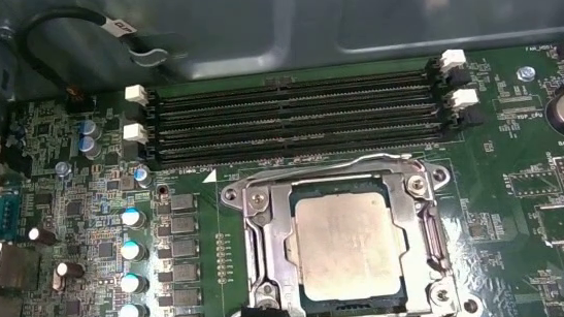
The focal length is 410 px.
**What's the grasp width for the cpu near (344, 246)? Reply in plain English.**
Approximately 45 mm.

